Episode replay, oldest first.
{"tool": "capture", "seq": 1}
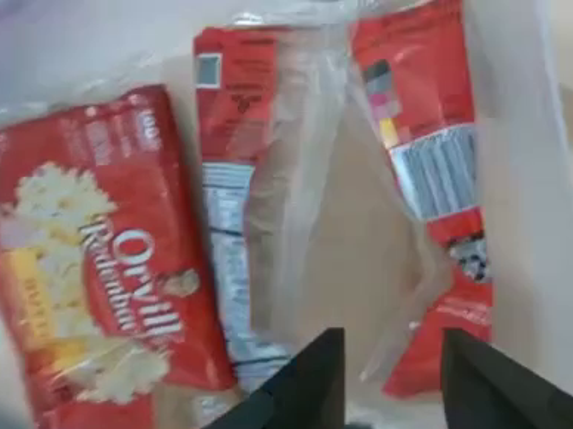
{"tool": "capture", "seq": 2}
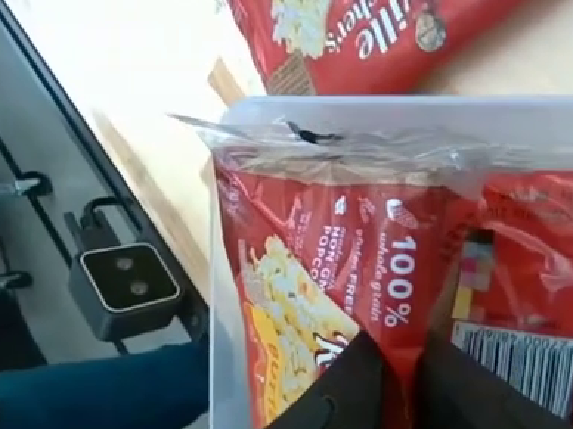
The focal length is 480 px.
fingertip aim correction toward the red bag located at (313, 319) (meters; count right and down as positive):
(-0.018, -0.006)
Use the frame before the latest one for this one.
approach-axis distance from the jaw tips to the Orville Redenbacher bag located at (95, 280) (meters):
0.094
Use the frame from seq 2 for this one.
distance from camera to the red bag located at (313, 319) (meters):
0.111
